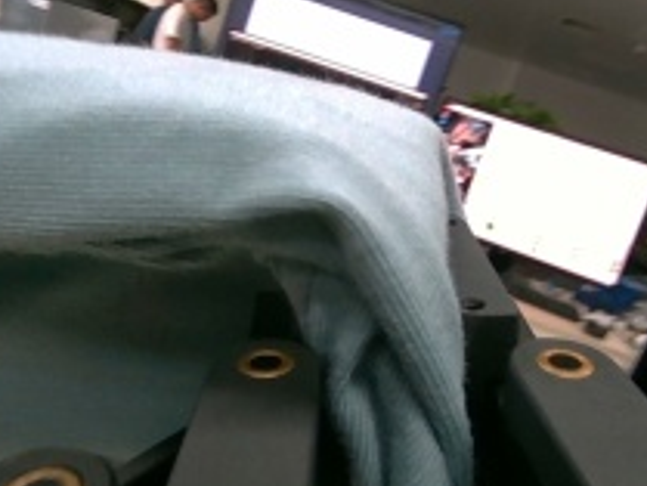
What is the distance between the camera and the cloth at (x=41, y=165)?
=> 0.07 metres
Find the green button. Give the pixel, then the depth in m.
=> I don't see the green button anywhere in the frame.
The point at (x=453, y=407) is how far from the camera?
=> 0.07 metres
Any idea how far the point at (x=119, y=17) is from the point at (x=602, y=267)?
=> 4.93 metres
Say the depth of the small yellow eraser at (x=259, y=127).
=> I can't spot any small yellow eraser.
